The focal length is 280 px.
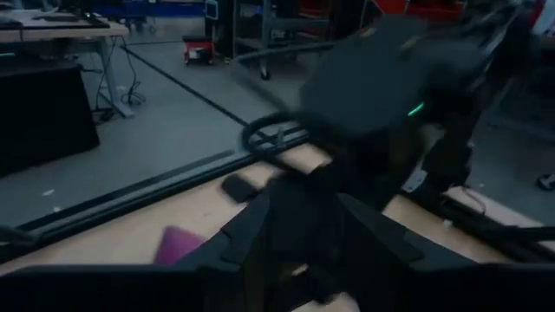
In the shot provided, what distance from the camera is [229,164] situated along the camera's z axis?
0.711 metres

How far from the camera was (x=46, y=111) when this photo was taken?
1657mm

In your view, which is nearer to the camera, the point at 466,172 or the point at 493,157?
the point at 466,172

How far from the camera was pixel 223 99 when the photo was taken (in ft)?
9.851

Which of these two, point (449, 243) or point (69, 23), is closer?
point (449, 243)

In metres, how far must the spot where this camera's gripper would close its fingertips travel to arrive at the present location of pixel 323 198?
0.054

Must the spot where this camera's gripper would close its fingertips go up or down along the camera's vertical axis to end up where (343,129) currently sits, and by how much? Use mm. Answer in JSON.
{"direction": "up", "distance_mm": 34}

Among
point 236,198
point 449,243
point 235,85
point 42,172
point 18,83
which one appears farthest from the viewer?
point 235,85

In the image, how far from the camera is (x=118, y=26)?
2.088m

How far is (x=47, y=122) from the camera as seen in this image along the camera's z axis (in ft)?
5.541

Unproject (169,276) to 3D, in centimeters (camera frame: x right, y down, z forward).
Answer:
(-1.3, 1.4, 3.4)

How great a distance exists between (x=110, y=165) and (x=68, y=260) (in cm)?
160.1

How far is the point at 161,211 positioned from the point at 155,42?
15.628ft

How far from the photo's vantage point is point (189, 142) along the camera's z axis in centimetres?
221.1

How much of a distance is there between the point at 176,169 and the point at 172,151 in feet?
0.796

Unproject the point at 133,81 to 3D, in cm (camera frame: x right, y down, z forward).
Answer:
(-153.7, -81.0, 293.4)

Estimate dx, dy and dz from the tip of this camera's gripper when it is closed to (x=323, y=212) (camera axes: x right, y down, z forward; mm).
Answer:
(14, 11, 45)

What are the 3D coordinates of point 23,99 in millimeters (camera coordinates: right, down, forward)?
(-1425, -333, 1551)

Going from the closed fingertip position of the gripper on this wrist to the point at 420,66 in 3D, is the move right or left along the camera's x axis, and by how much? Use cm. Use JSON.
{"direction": "right", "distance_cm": 6.3}

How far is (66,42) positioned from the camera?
2001 mm

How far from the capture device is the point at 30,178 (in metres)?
1.665

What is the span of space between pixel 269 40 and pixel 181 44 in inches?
76.52

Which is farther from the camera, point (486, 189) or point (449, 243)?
point (486, 189)

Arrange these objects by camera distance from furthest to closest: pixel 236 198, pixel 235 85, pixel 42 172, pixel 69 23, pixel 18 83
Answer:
pixel 235 85 → pixel 69 23 → pixel 42 172 → pixel 18 83 → pixel 236 198

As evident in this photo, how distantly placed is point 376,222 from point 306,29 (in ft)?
13.566

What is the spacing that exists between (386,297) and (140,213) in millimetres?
583

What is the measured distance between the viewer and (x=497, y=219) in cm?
64.7
